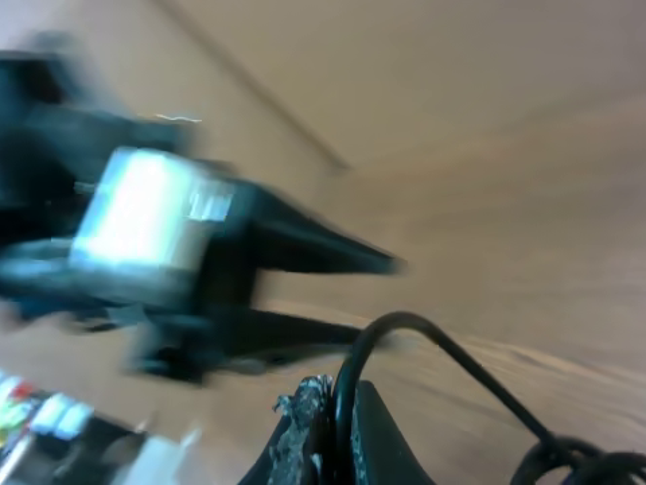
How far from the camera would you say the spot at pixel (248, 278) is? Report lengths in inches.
8.8 inches

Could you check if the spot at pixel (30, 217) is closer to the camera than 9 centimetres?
no

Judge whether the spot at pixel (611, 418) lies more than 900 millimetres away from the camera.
no

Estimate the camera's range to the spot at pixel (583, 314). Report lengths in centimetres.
43.5 centimetres

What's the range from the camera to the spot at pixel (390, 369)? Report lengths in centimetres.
61.3 centimetres

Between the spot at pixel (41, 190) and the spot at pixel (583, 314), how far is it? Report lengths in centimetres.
47.0 centimetres

